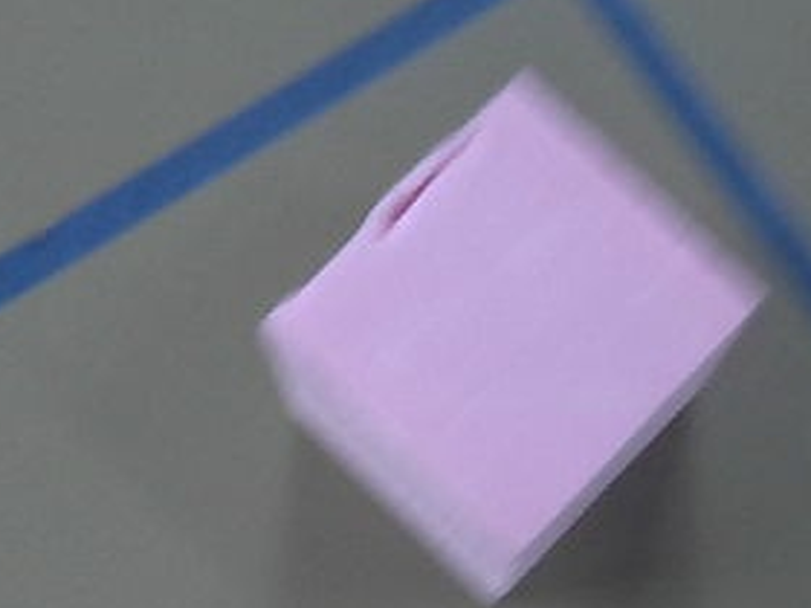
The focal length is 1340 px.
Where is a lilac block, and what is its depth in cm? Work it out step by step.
Location: (522, 314)
Endpoints: (379, 207), (634, 456)
Size in pixels = sqrt((634 - 379)^2 + (456 - 207)^2) = 356 px
True size: about 6.1 cm
Depth = focal length * true size / size in pixels = 1340 * 6.1 / 356 = 23.0 cm
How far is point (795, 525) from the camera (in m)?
0.293
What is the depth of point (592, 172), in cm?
23.6
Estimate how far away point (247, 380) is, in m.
0.284
